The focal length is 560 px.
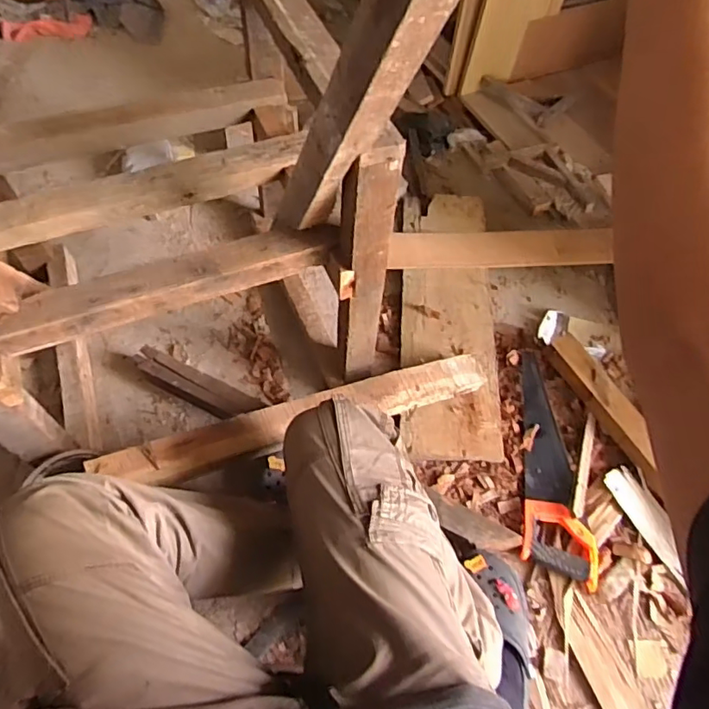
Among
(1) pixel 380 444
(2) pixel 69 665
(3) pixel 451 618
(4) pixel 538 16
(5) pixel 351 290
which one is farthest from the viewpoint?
(4) pixel 538 16

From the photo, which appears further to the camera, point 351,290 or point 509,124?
point 509,124

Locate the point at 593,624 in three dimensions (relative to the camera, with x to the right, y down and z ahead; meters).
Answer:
(0.378, 0.427, 0.882)

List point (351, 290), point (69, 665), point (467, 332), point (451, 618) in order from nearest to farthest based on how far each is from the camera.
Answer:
point (69, 665)
point (451, 618)
point (351, 290)
point (467, 332)

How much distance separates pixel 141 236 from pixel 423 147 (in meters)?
0.749

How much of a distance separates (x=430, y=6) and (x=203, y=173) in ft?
1.739

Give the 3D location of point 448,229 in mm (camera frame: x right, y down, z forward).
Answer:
(218, -292, 1301)

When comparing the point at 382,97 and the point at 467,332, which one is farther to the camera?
the point at 467,332

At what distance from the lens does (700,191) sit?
28.3cm

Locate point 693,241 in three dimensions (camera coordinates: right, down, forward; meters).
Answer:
(0.176, -0.058, 0.289)

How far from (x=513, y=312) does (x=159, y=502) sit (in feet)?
2.781

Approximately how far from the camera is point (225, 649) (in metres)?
0.554

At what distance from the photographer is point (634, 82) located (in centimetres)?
30.2

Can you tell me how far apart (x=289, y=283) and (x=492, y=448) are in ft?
1.692

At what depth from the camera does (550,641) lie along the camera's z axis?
868mm

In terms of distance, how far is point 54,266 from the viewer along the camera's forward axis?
3.726 feet

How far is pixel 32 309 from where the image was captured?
0.720 m

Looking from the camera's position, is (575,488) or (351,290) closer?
(351,290)

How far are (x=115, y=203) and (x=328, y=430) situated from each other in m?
0.475

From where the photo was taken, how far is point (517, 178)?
1370mm

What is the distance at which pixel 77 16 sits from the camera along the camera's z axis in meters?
1.654

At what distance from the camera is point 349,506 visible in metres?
0.611

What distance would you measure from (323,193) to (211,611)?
0.645 metres
